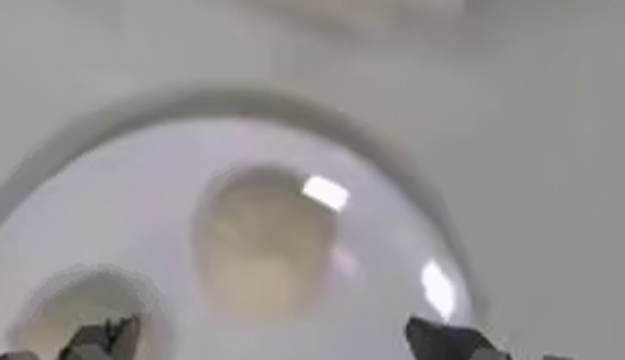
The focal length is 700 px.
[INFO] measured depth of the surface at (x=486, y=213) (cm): 46.0
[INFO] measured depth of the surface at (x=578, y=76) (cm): 48.6
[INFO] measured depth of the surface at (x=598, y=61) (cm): 49.1
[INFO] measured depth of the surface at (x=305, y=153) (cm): 41.9
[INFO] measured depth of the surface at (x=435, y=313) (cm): 44.0
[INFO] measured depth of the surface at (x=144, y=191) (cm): 39.2
